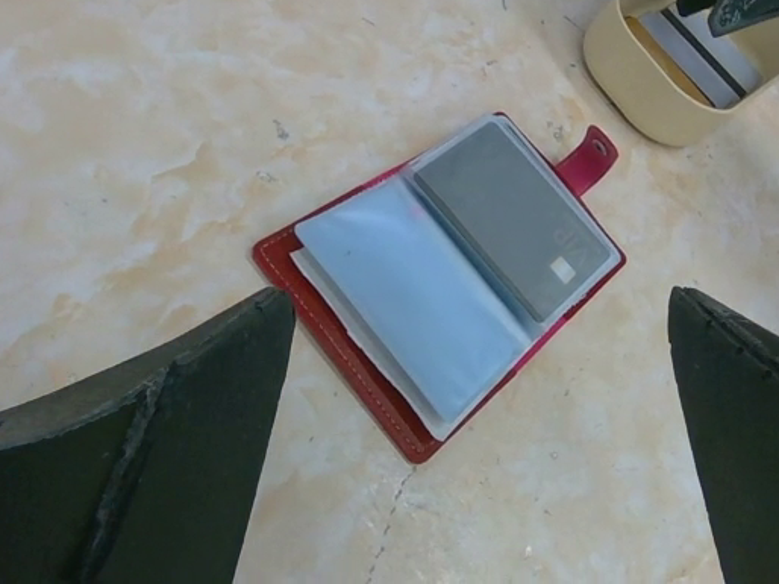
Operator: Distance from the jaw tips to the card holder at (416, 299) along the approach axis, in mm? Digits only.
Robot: 61
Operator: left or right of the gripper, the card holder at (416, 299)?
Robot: left
